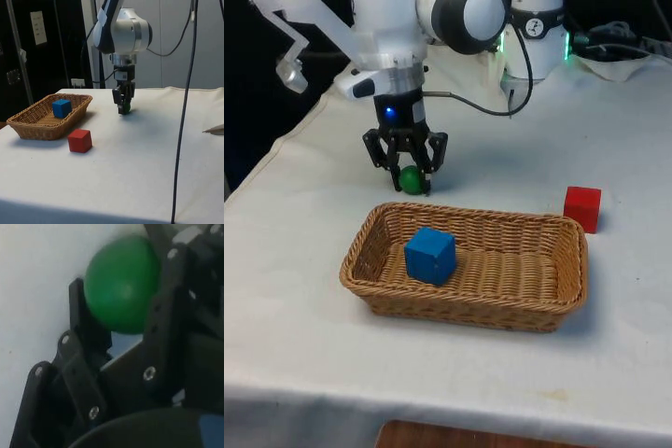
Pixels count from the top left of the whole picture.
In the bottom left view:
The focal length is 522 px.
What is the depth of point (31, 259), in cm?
26.6
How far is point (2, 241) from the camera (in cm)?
26.0
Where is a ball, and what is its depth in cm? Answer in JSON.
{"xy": [123, 284], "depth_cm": 23.4}
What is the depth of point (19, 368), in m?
0.323
